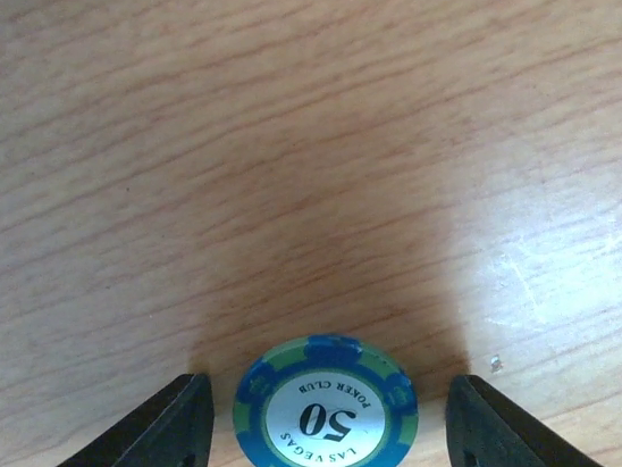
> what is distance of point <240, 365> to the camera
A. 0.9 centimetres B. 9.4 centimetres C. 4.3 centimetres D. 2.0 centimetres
B. 9.4 centimetres
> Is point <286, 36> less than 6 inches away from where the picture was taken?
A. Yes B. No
A. Yes
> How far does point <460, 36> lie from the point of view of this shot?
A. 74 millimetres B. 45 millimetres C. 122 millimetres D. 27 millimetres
A. 74 millimetres
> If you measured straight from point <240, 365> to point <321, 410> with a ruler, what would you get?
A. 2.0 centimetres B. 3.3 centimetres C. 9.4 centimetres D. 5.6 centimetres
A. 2.0 centimetres
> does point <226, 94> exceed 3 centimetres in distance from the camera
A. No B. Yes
B. Yes
